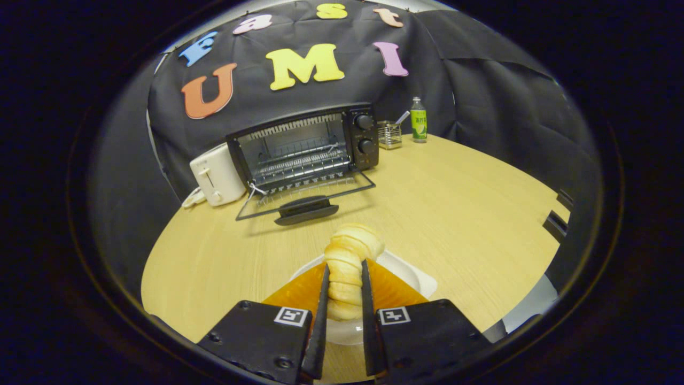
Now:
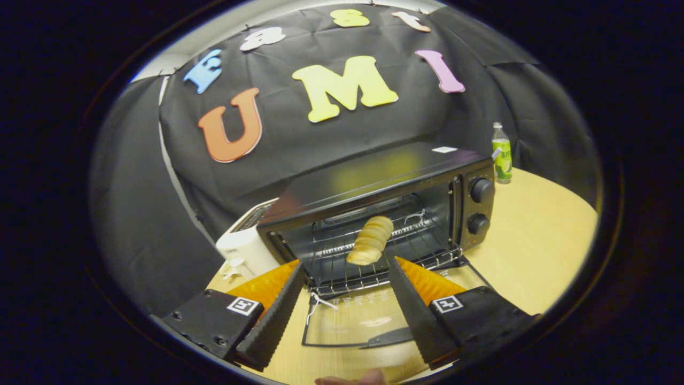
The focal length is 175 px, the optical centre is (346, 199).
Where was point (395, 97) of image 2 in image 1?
[342, 76]
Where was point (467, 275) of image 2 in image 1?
[359, 179]
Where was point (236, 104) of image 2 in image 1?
[216, 75]
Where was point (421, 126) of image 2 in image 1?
[357, 98]
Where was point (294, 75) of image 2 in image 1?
[267, 55]
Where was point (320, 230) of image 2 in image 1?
[263, 160]
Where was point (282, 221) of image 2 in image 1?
[243, 130]
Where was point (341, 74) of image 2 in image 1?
[304, 56]
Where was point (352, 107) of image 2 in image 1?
[305, 80]
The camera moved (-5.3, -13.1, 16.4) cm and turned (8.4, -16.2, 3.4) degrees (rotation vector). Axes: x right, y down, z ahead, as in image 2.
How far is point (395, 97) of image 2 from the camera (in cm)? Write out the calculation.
Same point in image 1: (342, 76)
Lens distortion: too large to triangulate
Estimated depth ≈ 52.3 cm
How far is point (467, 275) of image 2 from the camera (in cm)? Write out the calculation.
Same point in image 1: (359, 179)
Lens distortion: too large to triangulate
Estimated depth ≈ 19.6 cm
